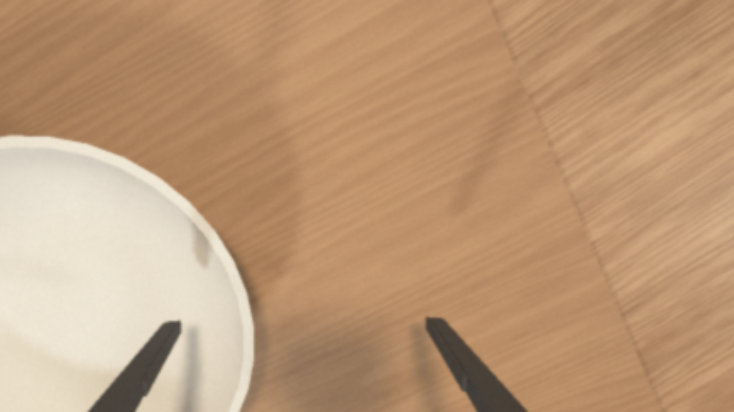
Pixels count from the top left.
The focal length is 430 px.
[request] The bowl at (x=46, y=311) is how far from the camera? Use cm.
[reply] 13.9 cm
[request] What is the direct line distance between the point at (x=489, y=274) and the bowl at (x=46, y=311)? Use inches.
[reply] 6.3 in
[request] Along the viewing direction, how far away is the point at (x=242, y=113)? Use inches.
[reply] 5.4 in
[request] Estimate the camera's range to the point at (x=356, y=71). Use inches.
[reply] 5.5 in
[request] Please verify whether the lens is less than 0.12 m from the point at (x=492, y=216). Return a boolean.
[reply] False
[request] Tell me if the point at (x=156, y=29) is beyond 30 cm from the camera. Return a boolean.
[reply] False
